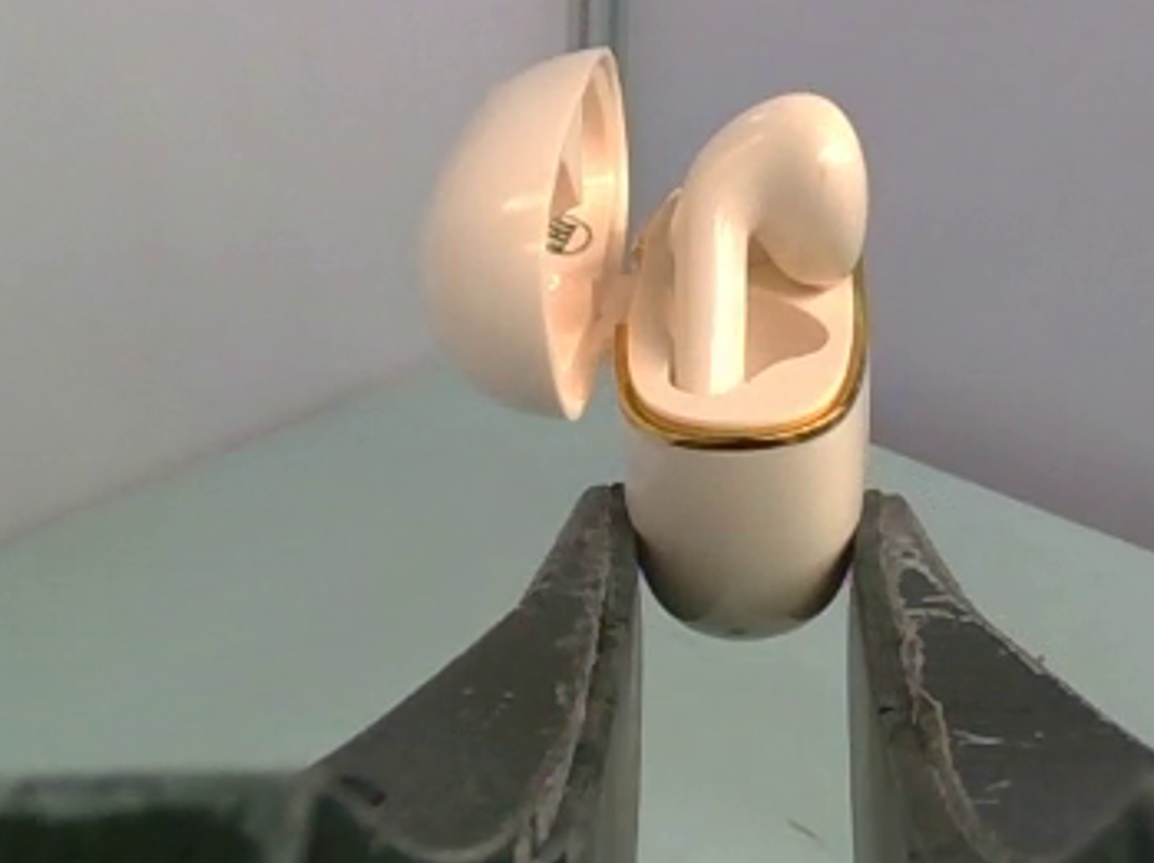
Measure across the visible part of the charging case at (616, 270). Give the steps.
True span ≈ 5.1 cm
Edge pixels: (476, 110), (851, 538)
Span in pixels = sqrt((851 - 476)^2 + (538 - 110)^2) = 569 px
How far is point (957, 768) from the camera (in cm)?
7.8
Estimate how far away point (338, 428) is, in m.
0.871
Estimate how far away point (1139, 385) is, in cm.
85.9
